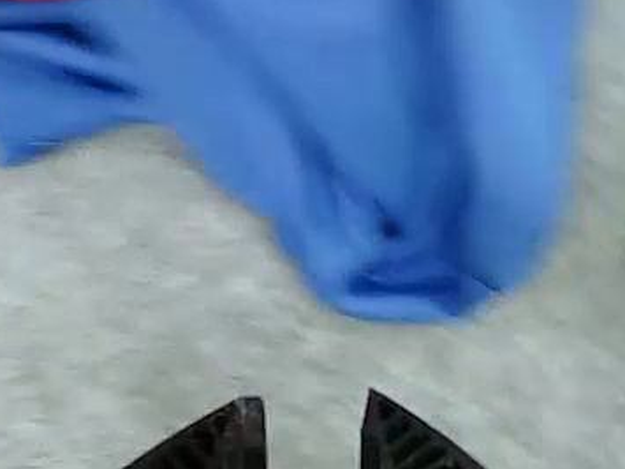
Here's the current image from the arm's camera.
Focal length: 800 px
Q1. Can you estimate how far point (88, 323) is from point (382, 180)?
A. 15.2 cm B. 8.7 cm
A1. B. 8.7 cm

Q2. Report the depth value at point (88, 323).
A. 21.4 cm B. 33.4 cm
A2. A. 21.4 cm

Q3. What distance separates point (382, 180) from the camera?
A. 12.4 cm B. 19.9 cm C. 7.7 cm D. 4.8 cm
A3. B. 19.9 cm

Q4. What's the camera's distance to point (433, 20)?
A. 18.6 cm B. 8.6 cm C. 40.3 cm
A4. A. 18.6 cm

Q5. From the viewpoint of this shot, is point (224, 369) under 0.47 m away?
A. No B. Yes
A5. B. Yes

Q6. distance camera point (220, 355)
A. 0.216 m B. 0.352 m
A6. A. 0.216 m

